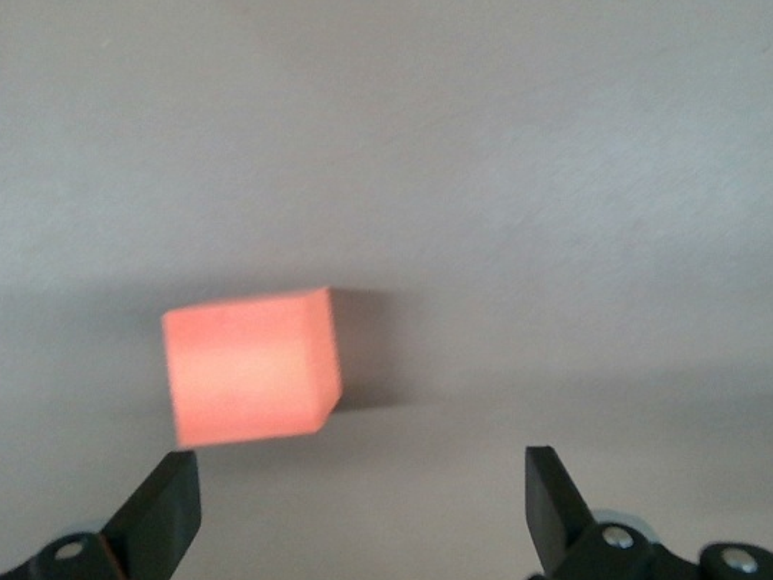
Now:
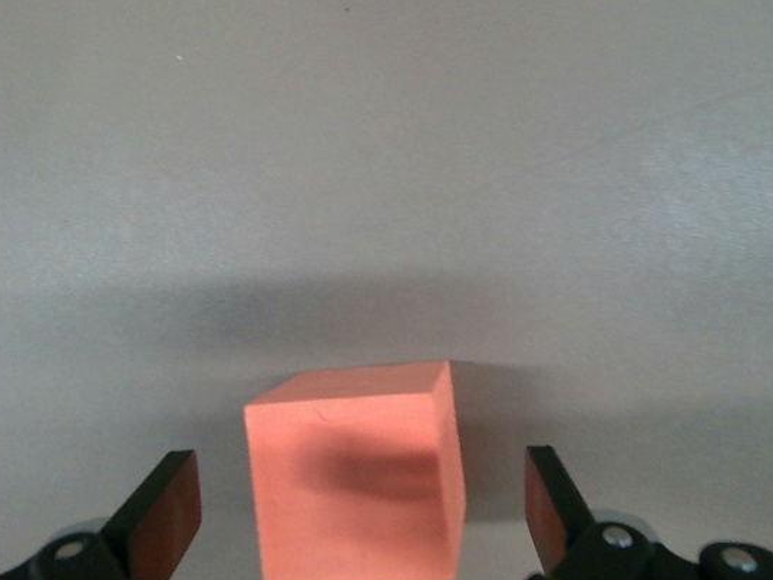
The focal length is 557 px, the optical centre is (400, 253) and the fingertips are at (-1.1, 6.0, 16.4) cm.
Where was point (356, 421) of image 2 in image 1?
[248, 318]
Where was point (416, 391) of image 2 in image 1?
[295, 297]
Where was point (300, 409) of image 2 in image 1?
[206, 313]
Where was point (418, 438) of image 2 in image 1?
[294, 330]
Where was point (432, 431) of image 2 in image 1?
[304, 325]
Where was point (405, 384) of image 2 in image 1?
[288, 297]
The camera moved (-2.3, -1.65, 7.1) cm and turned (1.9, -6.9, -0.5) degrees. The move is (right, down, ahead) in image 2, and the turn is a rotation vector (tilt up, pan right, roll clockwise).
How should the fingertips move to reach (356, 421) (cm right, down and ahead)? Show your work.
In image 1: (248, 318)
Lens distortion: small
Without the rotation = (248, 318) rotated by (-1.9, 6.9, 0.5) degrees = (317, 334)
Shift in y = 334 - 421 = -87 px
Pixels from centre = 334 - 253 = 81 px
Depth = (focal length · move down - pixels from centre · move ahead) / shift = (557 · (-1.65) - 81 · 7.1) / (-87) = (-919.05 - 575.1) / (-87) = -1494.15 / (-87) = 17.2 cm
Right of the camera = (x - centre x) · depth / focal length = (356 - 400) · 17.2 / 557 = -1.4 cm
Down from the camera = (y - centre y) · depth / focal length = (421 - 253) · 17.2 / 557 = 5.2 cm
Offset = (right, down, depth) - fingertips = (-1.4, 5.2, 17.2) - (-1.1, 6.0, 16.4) = (-0.3, -0.8, 0.8) cm
Between the fingers? maybe
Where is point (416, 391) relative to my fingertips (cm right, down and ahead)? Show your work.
In image 1: (295, 297)
Lens distortion: small
Without the rotation = (295, 297) rotated by (-1.9, 6.9, 0.5) degrees = (363, 314)
Shift in y = 314 - 391 = -77 px
Pixels from centre = 314 - 253 = 61 px
Depth = (focal length · move down - pixels from centre · move ahead) / shift = (557 · (-1.65) - 61 · 7.1) / (-77) = (-919.05 - 433.1) / (-77) = -1352.15 / (-77) = 17.6 cm
Right of the camera = (x - centre x) · depth / focal length = (416 - 400) · 17.6 / 557 = 0.5 cm
Down from the camera = (y - centre y) · depth / focal length = (391 - 253) · 17.6 / 557 = 4.4 cm
Offset = (right, down, depth) - fingertips = (0.5, 4.4, 17.6) - (-1.1, 6.0, 16.4) = (1.6, -1.6, 1.2) cm
Between the fingers? maybe
